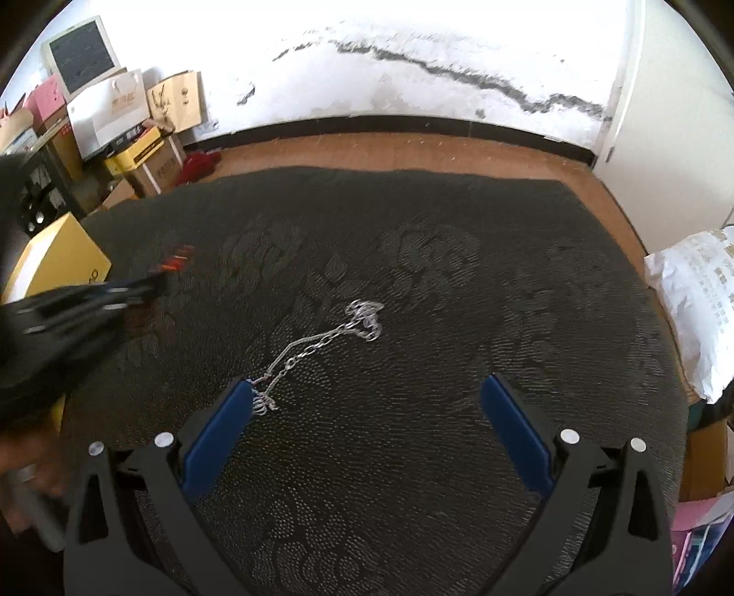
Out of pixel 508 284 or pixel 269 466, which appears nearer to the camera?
pixel 269 466

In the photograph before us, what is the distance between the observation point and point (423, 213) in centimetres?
26.6

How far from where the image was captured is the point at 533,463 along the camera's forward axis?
2.46 inches

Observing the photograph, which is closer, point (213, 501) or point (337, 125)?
point (213, 501)

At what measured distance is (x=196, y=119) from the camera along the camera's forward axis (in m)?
1.076

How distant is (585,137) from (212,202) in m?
1.791

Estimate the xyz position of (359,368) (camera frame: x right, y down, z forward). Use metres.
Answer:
(-0.007, 0.046, 0.187)

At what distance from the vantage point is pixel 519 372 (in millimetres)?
176

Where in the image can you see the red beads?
(177,262)

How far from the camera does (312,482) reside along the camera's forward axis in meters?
0.146

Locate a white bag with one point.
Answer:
(702, 307)

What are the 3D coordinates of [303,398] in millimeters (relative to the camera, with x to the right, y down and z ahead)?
(-44, 65, 177)

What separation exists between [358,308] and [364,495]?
0.437ft

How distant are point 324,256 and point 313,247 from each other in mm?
16

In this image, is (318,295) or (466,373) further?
(318,295)

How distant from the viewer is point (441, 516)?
130 millimetres

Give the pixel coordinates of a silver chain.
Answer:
[321, 342]

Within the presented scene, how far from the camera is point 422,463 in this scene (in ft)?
0.493

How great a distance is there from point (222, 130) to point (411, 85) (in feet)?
3.553

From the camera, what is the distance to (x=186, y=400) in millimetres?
175
